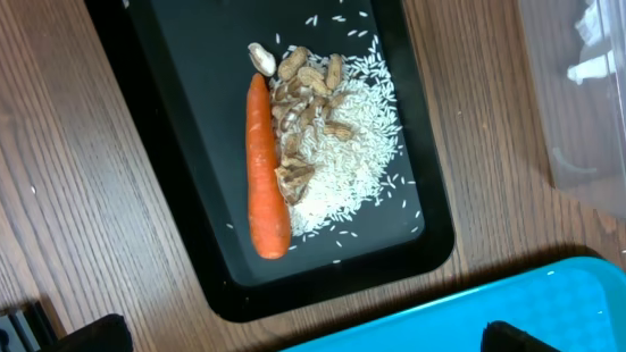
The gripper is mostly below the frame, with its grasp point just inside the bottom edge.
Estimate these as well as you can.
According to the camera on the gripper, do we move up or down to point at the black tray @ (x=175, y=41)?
Up in the wrist-cam view.
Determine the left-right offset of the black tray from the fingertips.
Should be 96 millimeters left.
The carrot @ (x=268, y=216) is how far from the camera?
Maybe 268 millimeters.
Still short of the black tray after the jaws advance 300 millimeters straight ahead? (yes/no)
no
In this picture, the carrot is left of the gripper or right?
Confirmed: left.
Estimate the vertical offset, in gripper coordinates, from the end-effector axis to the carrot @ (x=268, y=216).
It's 53 millimeters down in the gripper's frame.
